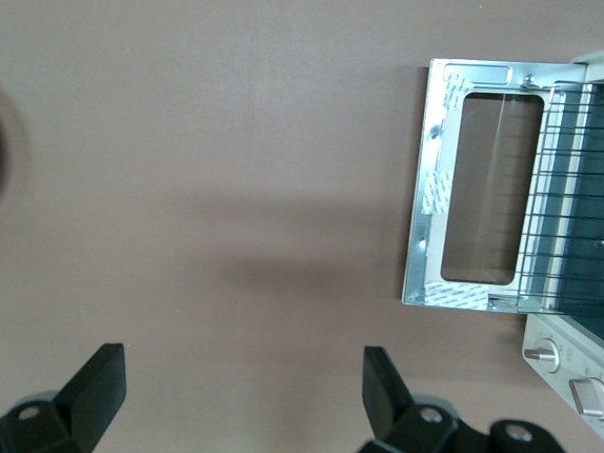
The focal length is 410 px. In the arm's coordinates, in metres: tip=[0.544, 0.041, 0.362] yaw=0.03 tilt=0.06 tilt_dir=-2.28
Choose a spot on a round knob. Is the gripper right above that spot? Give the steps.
Round knob: at (589, 391)
Spot straight below the gripper: (282, 199)
Offset right in the picture ≈ 0.291 m
Offset up in the picture ≈ -0.161 m
Picture right, in the arm's axes = (cos(yaw), sin(yaw)) = (cos(0.03), sin(0.03)) = (1.000, 0.030)
Picture up, in the arm's axes = (-sin(yaw), cos(yaw)) = (-0.030, 1.000)
Move = offset right · picture right + offset up · picture up = 0.291 · (1.000, 0.030) + (-0.161) · (-0.030, 1.000) = (0.296, -0.152) m
New position = tip + move = (0.544, 0.041) + (0.296, -0.152) = (0.840, -0.111) m
Distance to move = √(0.296² + (-0.152)²) = 0.333 m
Lined up (within 0.02 m)? 0.333 ≥ 0.02, so no
